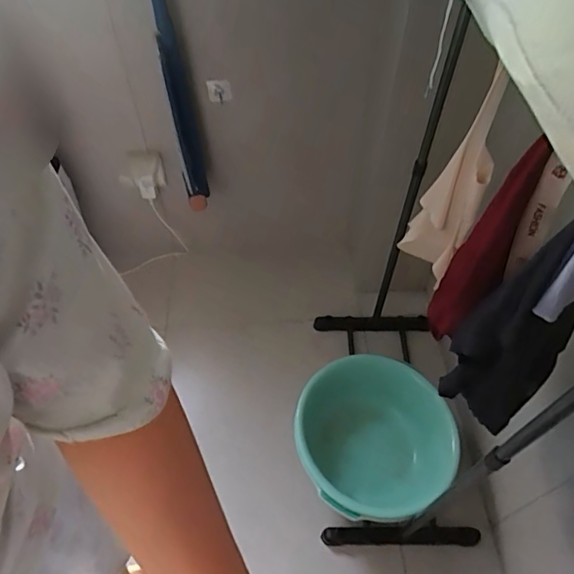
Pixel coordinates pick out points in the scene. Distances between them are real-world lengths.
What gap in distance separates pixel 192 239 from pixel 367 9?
3.617 feet

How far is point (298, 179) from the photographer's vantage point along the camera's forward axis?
4.636 feet

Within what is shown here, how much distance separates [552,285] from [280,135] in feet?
2.950

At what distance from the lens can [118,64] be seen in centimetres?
117.8

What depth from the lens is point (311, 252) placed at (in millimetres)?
1650

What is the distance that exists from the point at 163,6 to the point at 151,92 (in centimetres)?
19.8

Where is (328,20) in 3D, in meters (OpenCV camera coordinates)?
(0.067, -0.428, 0.781)

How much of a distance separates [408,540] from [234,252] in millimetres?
1030

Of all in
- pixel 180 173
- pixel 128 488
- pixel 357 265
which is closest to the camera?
pixel 128 488

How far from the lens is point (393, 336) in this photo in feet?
4.947

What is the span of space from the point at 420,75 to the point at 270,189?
0.751 meters

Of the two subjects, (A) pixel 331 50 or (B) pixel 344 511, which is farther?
(B) pixel 344 511

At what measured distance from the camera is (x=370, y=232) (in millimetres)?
1468

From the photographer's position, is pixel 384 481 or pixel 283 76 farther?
pixel 384 481

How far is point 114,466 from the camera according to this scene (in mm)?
336

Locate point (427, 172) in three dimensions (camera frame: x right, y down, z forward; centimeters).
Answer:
(28.2, -22.9, 97.4)

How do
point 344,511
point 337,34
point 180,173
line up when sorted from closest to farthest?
point 337,34 → point 344,511 → point 180,173

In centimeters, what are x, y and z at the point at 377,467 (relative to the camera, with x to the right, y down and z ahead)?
(22.2, 44.6, 120.1)

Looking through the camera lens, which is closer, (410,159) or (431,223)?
(431,223)

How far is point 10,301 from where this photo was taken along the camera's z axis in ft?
0.697

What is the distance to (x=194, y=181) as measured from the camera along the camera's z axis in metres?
1.344

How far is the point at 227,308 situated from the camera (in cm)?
177.8

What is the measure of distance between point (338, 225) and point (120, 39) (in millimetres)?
767
